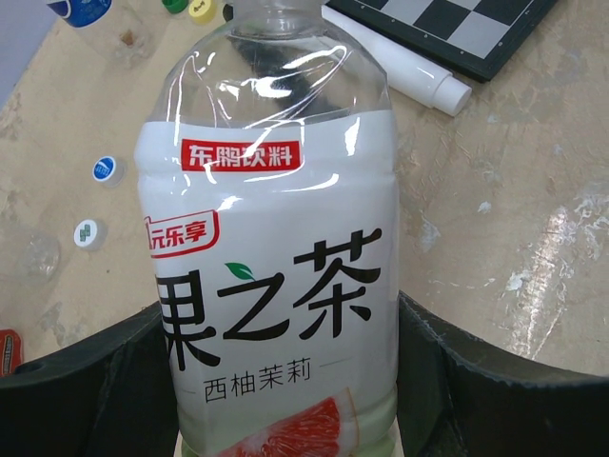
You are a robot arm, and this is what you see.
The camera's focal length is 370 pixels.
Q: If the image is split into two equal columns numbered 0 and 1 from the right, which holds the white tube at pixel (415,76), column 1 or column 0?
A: column 0
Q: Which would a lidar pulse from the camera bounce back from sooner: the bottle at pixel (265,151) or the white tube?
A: the bottle
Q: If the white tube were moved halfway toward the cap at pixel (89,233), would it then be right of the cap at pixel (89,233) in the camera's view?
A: yes
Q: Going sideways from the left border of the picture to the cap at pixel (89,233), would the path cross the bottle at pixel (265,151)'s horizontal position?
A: no
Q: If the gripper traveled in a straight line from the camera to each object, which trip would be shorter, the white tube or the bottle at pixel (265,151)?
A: the bottle
